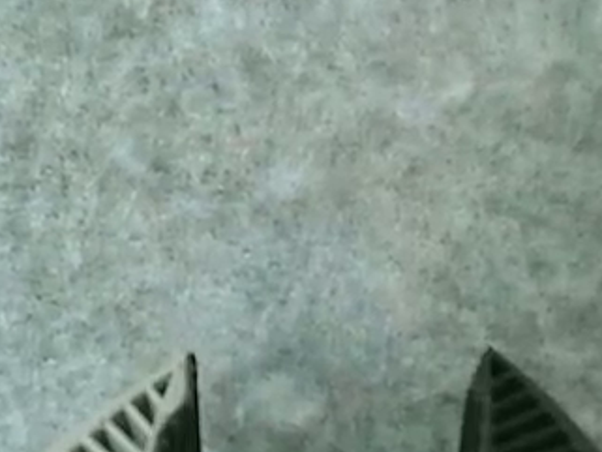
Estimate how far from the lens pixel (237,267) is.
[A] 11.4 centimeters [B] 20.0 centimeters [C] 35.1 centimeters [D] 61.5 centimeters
A
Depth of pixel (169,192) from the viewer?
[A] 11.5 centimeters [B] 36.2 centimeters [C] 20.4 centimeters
A
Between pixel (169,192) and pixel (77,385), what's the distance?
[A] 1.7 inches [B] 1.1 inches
B
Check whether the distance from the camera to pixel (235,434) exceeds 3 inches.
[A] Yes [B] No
A
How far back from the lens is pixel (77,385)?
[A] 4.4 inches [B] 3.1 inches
A
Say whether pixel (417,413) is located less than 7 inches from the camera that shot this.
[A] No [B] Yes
B
